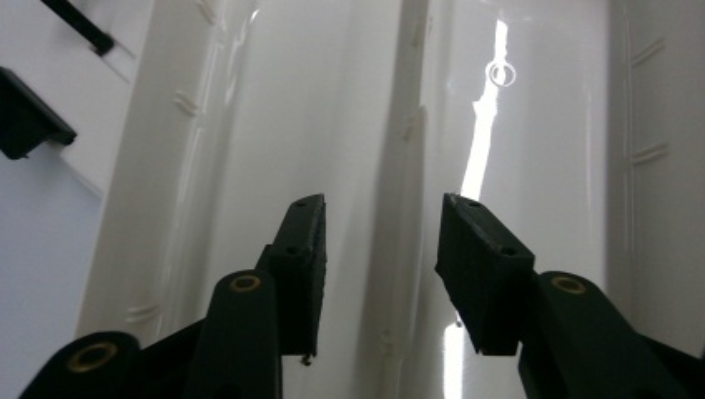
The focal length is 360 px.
does pixel (364, 145) sit further than 9cm away from the lens
(Y/N) Y
Estimate the distance between the camera and the glossy bin floor near (532, 125). Answer in centimeters. Digits only. Write missing for anything that's not in the picture. 19.2
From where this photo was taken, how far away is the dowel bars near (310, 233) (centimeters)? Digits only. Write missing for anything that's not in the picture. missing
